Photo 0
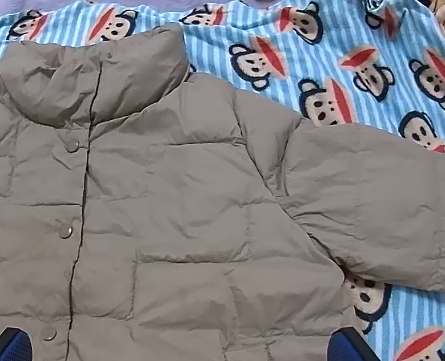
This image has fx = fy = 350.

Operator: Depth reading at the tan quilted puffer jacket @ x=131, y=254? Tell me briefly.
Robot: It's about 30.6 centimetres away.
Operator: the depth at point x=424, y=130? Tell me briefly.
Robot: The depth is 39.5 centimetres.
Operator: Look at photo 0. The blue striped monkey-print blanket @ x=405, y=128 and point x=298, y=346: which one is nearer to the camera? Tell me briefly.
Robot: Point x=298, y=346, by the look of it.
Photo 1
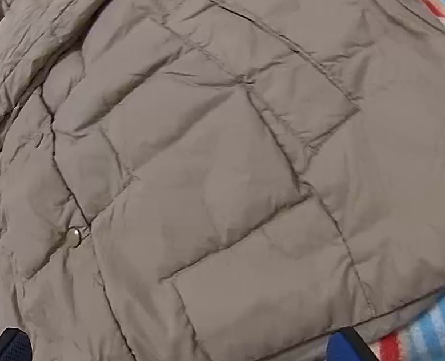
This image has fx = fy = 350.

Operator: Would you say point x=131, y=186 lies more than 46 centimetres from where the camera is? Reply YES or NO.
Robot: NO.
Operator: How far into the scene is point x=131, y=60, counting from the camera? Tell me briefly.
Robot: I'd estimate 24.7 centimetres.
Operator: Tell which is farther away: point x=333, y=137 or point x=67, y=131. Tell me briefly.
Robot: It's point x=67, y=131.
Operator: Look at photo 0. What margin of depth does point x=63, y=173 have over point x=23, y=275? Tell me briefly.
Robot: Close to 7.0 centimetres.
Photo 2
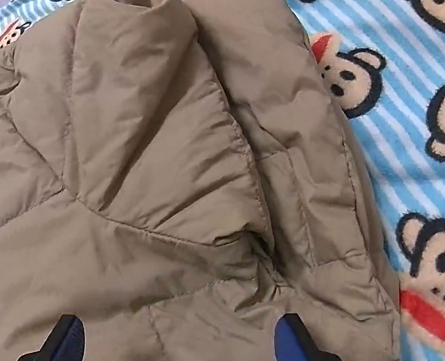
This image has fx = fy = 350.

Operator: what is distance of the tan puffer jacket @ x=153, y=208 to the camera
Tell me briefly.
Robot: Maybe 15.0 centimetres.
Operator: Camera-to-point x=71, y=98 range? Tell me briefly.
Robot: Estimated at 16.4 centimetres.
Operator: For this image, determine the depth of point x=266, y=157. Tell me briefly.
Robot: Maybe 17.4 centimetres.
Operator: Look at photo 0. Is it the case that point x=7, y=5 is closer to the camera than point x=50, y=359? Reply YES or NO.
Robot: NO.
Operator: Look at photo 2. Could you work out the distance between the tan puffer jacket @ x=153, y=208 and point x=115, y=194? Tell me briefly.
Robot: Looks like 2.0 centimetres.
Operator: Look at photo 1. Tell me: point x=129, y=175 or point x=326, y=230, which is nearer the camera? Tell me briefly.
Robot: Point x=326, y=230 is closest.
